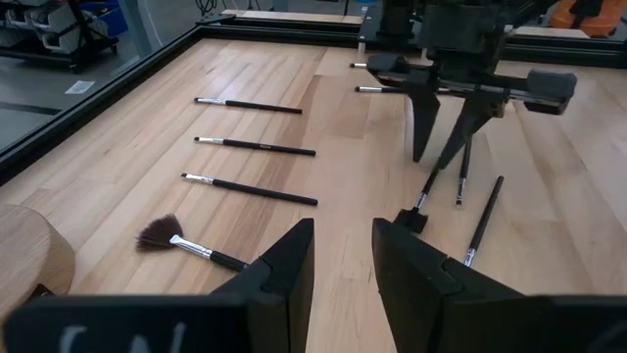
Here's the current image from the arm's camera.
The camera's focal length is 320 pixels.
What distance along the pointing axis separates the jaws from the thin dark brush handle at (253, 190), in cm? Roughly is fine. Answer in JSON. -> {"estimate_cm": 18}
Estimate how far the thin dark brush handle at (253, 190) sits to the left or right of the gripper tips. In cm, please. Roughly is fine. Answer in JSON. Count right as positive. -> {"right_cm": -7}
